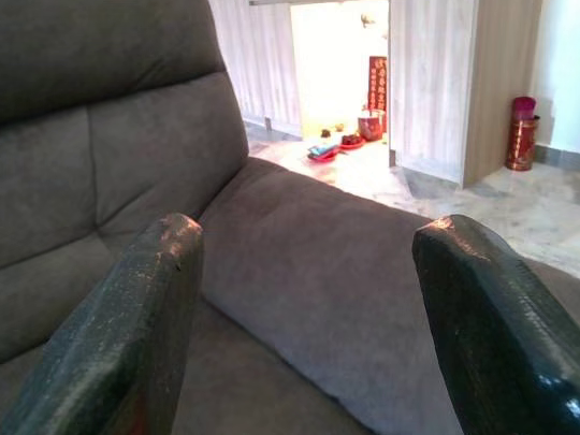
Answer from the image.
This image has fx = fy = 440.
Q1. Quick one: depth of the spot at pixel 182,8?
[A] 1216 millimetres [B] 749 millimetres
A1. B

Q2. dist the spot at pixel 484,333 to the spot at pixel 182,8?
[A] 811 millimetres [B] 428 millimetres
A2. A

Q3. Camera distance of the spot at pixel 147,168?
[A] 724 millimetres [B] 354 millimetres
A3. A

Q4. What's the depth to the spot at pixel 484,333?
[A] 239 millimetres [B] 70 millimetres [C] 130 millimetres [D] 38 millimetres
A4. B

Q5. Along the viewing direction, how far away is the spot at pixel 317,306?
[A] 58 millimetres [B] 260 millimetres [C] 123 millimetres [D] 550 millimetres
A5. D

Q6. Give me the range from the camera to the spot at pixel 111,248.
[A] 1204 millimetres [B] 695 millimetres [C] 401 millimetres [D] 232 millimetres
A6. B

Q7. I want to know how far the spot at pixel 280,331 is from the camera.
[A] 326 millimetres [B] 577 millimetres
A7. B

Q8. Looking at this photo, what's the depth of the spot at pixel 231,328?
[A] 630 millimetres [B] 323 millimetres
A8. A

